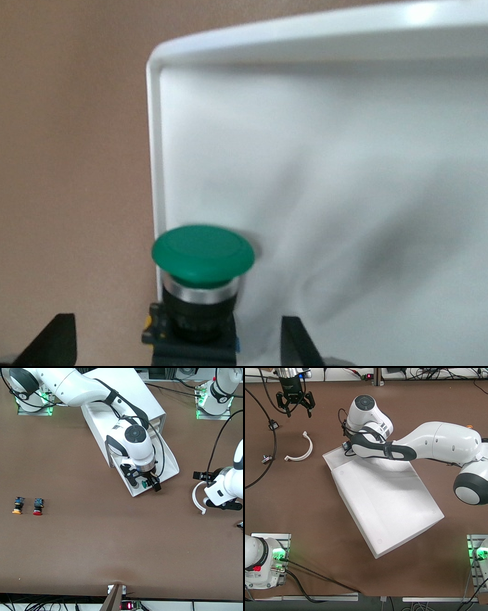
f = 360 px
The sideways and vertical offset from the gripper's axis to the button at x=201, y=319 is 9 millimetres right and 0 millimetres up.
